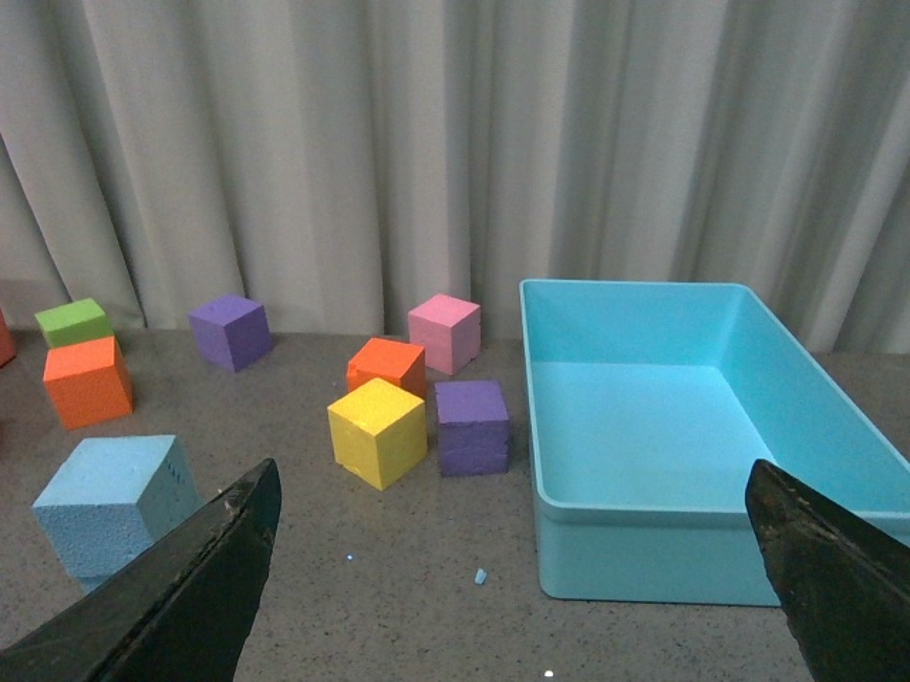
Depth aside, aligning with the blue block at pixel (121, 490) needs a move of 7.8 inches to the left and 6.3 inches down.
Projected onto the approach axis, the distance from the fingertips to the blue block at pixel (121, 490) comes to 6.2 inches.
